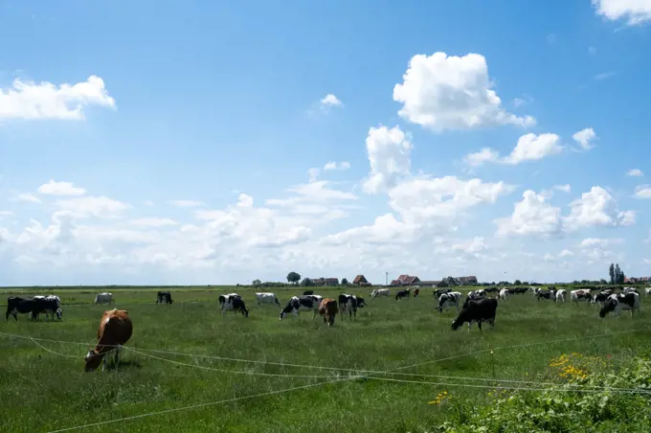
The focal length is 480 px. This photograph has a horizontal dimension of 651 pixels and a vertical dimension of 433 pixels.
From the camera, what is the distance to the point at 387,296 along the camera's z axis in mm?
74438

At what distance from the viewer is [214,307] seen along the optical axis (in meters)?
45.8

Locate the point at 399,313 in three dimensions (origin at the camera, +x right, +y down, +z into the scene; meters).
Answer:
(5.45, 7.13, 35.06)

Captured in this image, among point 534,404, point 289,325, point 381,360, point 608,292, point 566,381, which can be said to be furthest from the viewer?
point 608,292

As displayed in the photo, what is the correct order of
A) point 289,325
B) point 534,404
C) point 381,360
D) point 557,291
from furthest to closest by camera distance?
point 557,291 > point 289,325 > point 381,360 > point 534,404

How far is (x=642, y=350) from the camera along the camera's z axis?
14.3 meters

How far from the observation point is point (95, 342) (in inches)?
838

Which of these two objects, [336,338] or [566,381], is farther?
[336,338]

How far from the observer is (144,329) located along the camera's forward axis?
2577 cm

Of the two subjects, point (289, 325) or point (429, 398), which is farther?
point (289, 325)

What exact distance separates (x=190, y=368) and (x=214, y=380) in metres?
2.32

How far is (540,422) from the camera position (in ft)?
24.1

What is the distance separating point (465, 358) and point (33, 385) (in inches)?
498

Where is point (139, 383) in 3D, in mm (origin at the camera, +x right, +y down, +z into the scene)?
(-4880, 4378, 12516)

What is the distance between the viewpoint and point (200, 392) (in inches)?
466

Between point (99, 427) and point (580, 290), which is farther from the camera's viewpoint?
point (580, 290)

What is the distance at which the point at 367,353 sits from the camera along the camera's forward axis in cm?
1658

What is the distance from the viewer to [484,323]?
91.8 feet

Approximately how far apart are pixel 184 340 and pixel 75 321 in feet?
53.2

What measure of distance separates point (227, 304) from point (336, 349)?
2252cm

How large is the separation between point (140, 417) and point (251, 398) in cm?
247

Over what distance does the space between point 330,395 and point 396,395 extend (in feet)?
5.38

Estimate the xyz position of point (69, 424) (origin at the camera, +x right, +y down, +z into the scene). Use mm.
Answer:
(-5078, 4129, 9469)
